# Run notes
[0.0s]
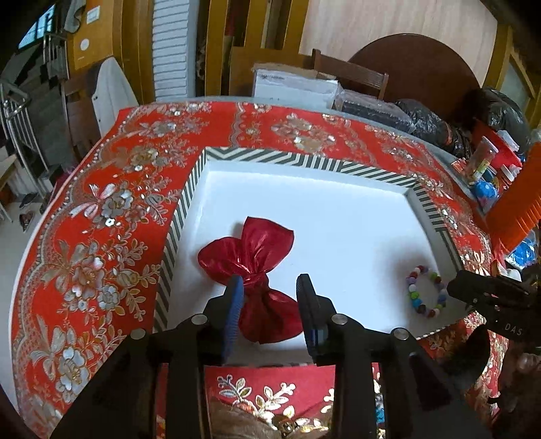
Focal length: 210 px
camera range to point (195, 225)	0.204 m
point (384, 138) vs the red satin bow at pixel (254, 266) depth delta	0.288 m
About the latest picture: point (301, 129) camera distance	0.387 m
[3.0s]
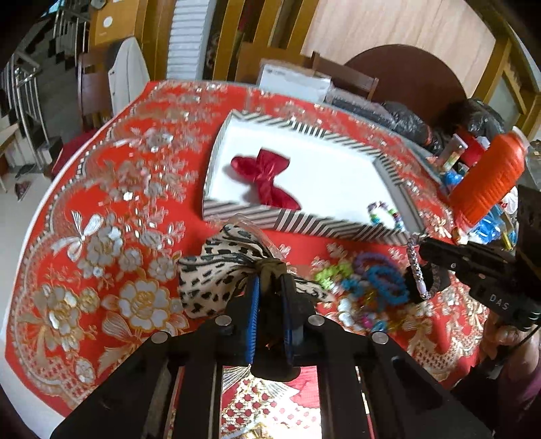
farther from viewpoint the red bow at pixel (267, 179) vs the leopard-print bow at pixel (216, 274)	the red bow
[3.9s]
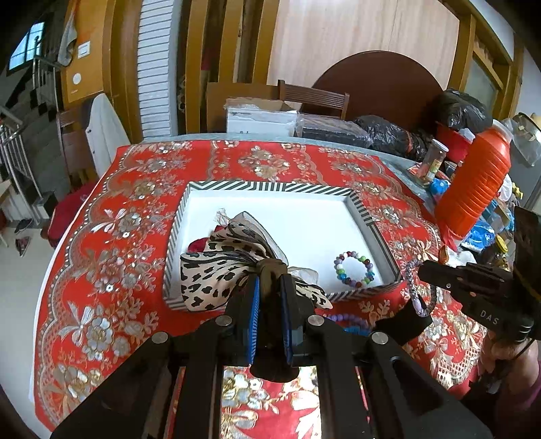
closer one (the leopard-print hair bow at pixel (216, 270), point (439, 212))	the leopard-print hair bow at pixel (216, 270)
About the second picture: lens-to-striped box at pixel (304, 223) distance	0.224 m
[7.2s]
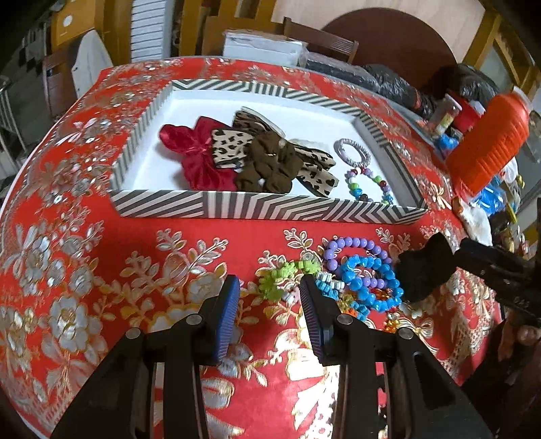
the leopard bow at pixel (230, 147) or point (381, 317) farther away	the leopard bow at pixel (230, 147)
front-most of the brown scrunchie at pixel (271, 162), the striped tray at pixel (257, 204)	the striped tray
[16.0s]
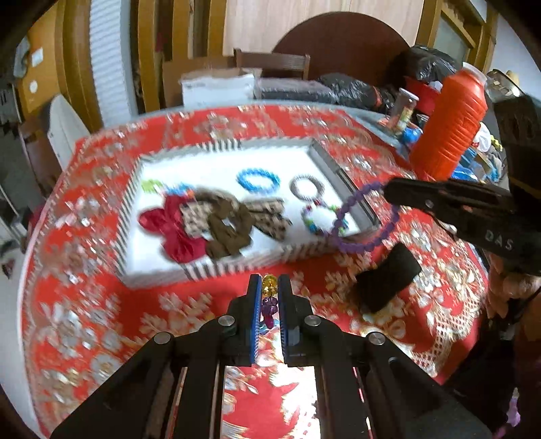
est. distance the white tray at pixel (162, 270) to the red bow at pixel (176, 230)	0.064 m
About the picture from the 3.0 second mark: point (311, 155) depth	0.352 m
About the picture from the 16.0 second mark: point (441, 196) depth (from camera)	0.105 m
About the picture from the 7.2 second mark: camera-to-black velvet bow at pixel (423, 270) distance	0.164 m
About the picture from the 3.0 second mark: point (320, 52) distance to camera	0.858 m
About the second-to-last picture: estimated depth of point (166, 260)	0.144 m
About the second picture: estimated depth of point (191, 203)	0.232 m
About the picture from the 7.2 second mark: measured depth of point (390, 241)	0.207 m
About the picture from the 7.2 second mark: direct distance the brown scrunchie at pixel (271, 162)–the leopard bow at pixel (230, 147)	0.050 m
